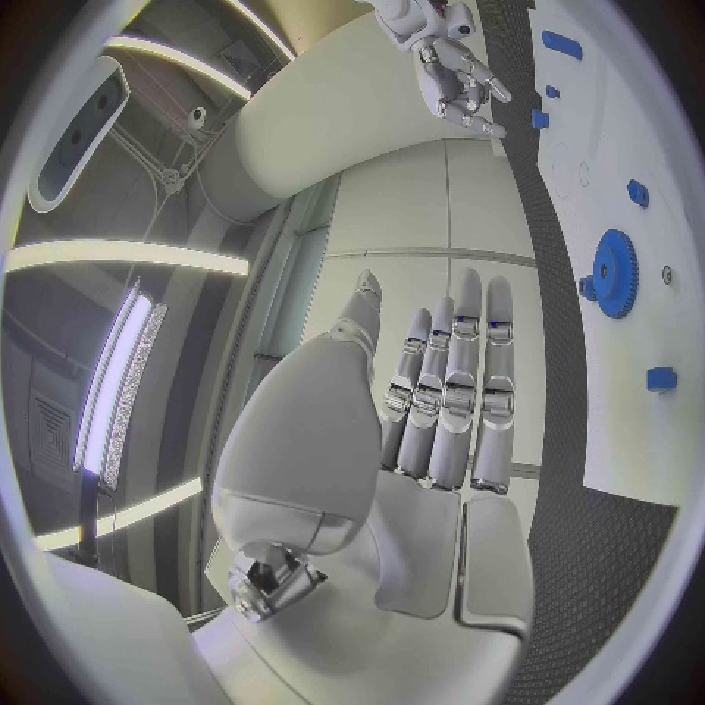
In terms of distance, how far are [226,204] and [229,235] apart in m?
0.345

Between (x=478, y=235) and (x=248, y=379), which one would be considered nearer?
(x=478, y=235)

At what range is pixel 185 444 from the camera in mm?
1534

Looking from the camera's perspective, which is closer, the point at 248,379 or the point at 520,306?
the point at 520,306

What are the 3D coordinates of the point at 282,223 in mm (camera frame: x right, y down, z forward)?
(-842, -1222, 2011)

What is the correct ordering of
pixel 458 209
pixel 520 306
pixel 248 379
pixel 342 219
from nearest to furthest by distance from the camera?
pixel 520 306 → pixel 458 209 → pixel 342 219 → pixel 248 379

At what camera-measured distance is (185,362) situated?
62.26 inches

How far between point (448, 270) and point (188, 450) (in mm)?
2567

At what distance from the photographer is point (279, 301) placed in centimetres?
199.5

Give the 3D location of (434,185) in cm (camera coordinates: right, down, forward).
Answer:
(54.9, -96.2, 114.2)

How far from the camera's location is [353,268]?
126.8 centimetres

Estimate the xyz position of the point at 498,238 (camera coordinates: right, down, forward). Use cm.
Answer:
(83.6, -55.4, 91.3)

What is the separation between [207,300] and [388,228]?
1.884 metres

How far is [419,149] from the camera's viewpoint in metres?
1.262

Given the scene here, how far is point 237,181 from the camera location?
1.366 meters

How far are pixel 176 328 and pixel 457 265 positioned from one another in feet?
7.897

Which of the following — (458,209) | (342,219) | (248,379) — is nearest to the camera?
(458,209)

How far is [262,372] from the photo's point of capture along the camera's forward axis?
1838mm

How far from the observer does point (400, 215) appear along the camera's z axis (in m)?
1.203

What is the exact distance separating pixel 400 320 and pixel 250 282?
1548 mm

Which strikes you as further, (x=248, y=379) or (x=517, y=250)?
(x=248, y=379)

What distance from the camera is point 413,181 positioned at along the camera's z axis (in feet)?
3.992

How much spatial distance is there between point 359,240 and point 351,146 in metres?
0.609
